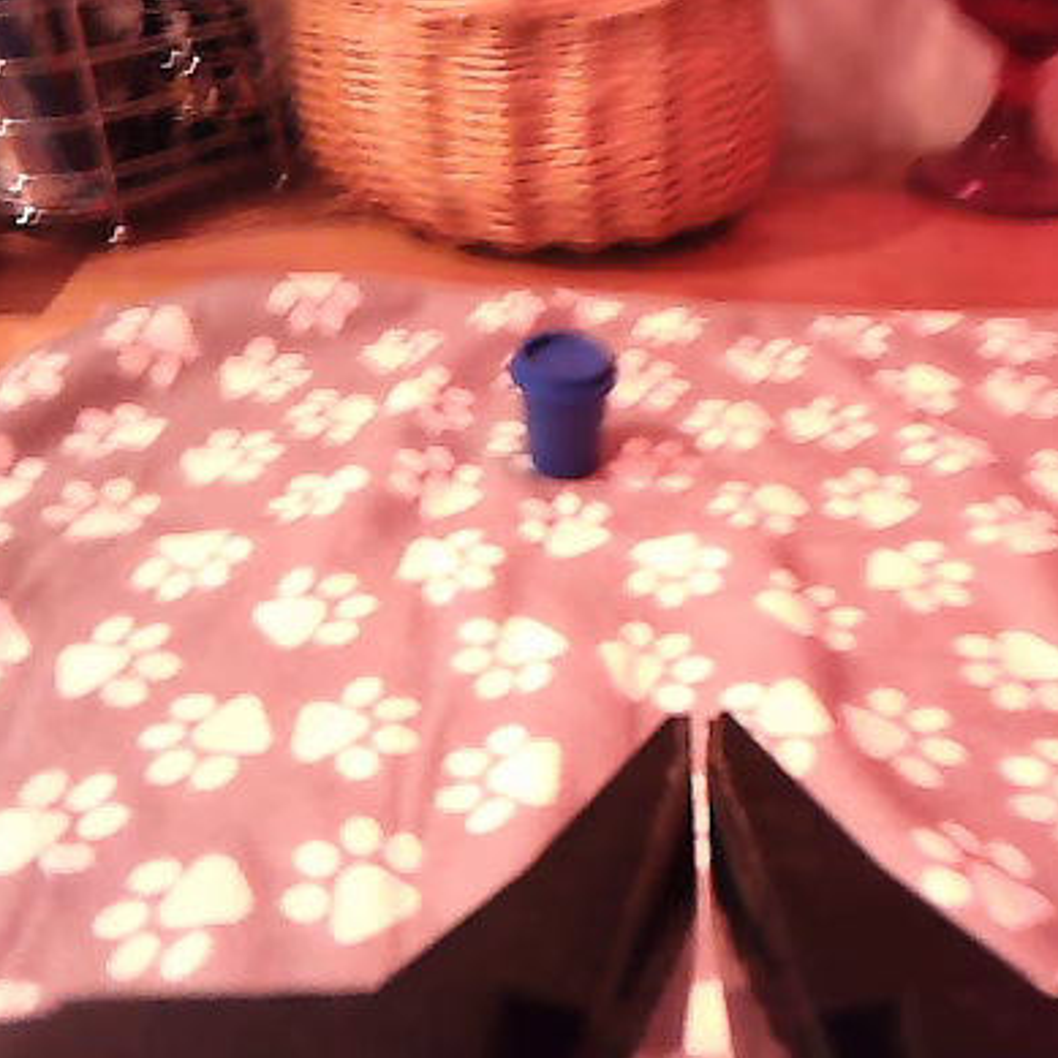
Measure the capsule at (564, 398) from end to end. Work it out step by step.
True size ≈ 4.9 cm
Edge pixels: (564, 330), (564, 477)
Apparent size = 477 − 330 = 147 px
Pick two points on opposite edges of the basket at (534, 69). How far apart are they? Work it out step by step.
True size ≈ 21.3 cm
Edge pixels: (291, 43), (769, 27)
Apparent size = √((769 − 291)² + (43 − 27)²) = 478 px
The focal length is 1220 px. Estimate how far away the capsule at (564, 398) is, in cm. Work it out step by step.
Distance = focal length × true size / apparent size = 1220 × 4.9 / 147 = 40.7 cm
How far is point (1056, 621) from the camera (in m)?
0.36
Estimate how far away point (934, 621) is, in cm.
36.3
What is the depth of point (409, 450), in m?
0.42
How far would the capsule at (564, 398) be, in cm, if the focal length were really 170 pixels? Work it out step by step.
Distance = focal length × true size / apparent size = 170 × 4.9 / 147 = 5.7 cm
